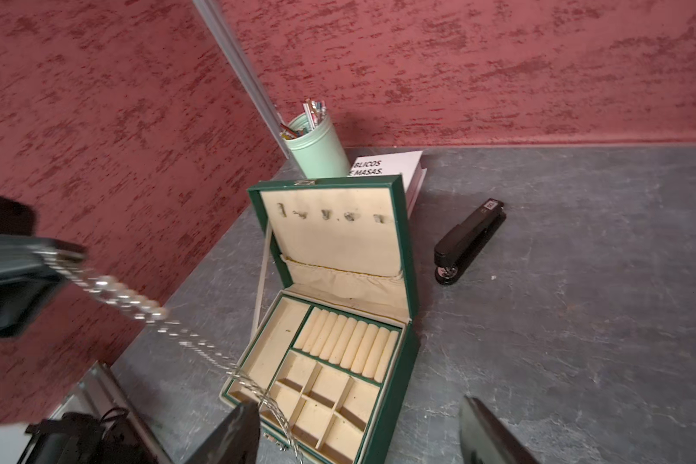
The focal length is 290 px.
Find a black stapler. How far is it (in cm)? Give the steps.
Pixel: (471, 239)
Endpoints: (435, 277), (495, 199)
Span in pixels = √((495 - 435)² + (277 - 199)²) = 98 px
True span ≈ 14.8 cm
Depth = focal length · true span / span in pixels = 290 · 14.8 / 98 = 43.8 cm
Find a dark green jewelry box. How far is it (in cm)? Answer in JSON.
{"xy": [388, 402], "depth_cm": 33.7}
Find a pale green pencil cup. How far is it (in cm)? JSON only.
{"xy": [319, 148], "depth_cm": 59.7}
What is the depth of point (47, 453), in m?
0.344
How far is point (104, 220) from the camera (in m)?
0.622
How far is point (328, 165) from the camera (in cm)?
62.6
